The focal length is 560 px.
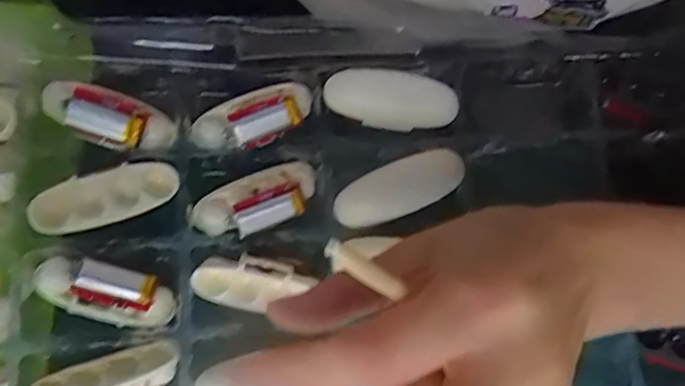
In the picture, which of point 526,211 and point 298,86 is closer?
point 526,211

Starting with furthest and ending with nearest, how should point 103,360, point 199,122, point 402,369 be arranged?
point 199,122 → point 103,360 → point 402,369

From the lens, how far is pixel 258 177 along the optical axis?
11.39 inches

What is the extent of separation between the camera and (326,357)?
5.38 inches

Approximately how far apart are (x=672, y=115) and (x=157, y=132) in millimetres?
268

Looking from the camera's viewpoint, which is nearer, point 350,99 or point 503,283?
point 503,283

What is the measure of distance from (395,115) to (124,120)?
133 mm

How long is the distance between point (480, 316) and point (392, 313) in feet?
0.07

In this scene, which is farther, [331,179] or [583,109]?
[583,109]

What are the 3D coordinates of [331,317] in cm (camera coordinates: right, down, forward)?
(-0.3, 3.8, 17.2)

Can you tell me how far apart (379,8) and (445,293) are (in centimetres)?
31.9

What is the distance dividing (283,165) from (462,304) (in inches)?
6.72

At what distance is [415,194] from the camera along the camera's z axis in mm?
284

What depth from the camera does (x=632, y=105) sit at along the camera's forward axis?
0.31m

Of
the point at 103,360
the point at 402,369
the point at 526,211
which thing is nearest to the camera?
the point at 402,369

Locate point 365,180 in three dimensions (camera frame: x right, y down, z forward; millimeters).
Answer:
(12, -6, 286)

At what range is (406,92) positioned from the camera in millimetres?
288

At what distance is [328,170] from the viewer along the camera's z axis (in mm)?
286

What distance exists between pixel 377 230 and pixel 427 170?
0.04 m

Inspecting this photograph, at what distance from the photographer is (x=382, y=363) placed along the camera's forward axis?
0.13 metres

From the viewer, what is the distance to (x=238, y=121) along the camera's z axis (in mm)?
281

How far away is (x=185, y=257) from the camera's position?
0.873ft

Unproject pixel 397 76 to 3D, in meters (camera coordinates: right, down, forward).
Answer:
(0.028, -0.059, 0.288)
